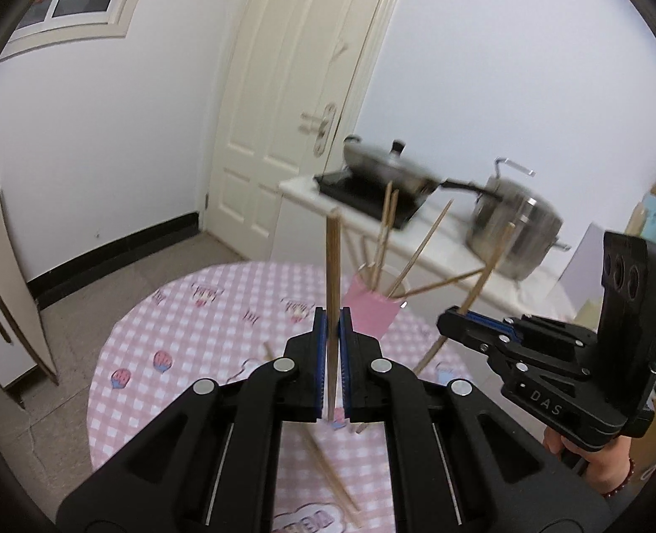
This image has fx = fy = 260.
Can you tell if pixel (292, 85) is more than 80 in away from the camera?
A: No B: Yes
A
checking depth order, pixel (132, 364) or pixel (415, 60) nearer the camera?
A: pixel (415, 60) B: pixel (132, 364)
B
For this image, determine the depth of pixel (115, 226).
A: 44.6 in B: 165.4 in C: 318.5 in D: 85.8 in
A
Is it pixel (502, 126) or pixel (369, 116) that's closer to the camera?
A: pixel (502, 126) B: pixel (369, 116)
A
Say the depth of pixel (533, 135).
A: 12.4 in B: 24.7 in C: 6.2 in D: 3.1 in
B
